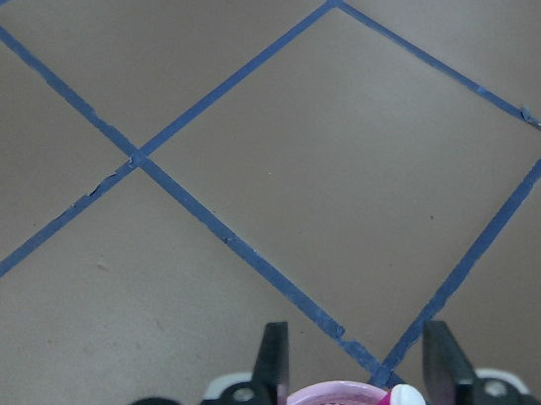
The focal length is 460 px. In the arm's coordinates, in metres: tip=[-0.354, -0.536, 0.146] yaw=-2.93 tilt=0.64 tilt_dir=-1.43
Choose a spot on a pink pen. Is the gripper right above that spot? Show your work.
Pink pen: at (403, 402)
Where the gripper would land: (339, 374)
Gap right in the image ≈ 0.021 m
Gap up in the image ≈ -0.016 m
Image right, in the arm's axes = (cos(yaw), sin(yaw)) = (cos(-2.93), sin(-2.93)) = (-0.978, -0.210)
Image up, in the arm's axes = (-sin(yaw), cos(yaw)) = (0.210, -0.978)
Move = gap right × image right + gap up × image up = 0.021 × (-0.978, -0.210) + (-0.016) × (0.210, -0.978) = (-0.024, 0.011) m
Target = tip + move = (-0.354, -0.536) + (-0.024, 0.011) = (-0.378, -0.525) m
Distance to move = √((-0.024)² + 0.011²) = 0.026 m
Lined up (within 0.02 m)? 0.026 ≥ 0.02, so no
